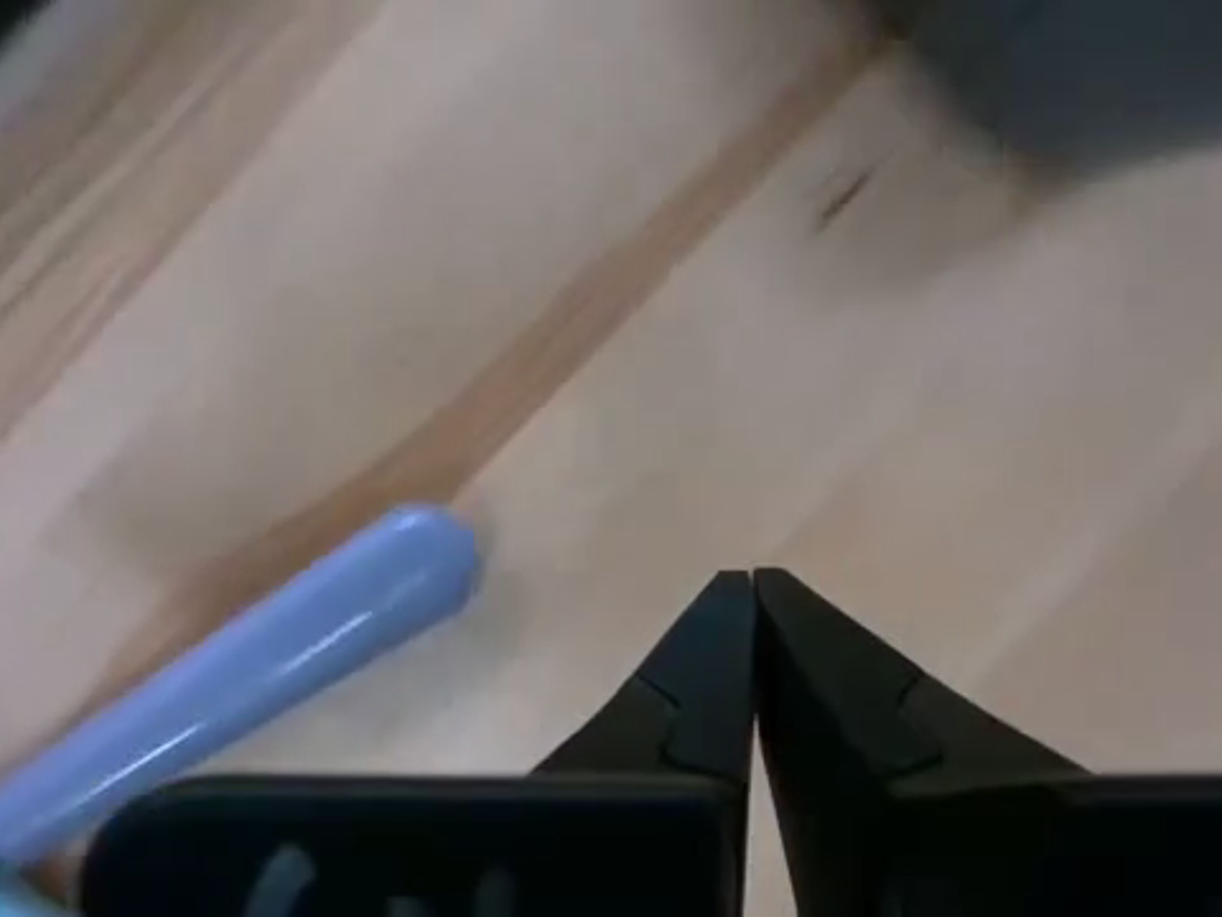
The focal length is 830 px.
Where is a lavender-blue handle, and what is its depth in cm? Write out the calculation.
Location: (390, 584)
Opposite edges: (199, 646), (251, 728)
Apparent span = √((251 − 199)² + (728 − 646)²) = 97 px
Physical span ≈ 1.4 cm
Depth = focal length × physical span ÷ apparent span = 830 × 1.4 ÷ 97 = 12.0 cm
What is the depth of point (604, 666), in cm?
13.1
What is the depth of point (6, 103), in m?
0.115
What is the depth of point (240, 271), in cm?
12.0
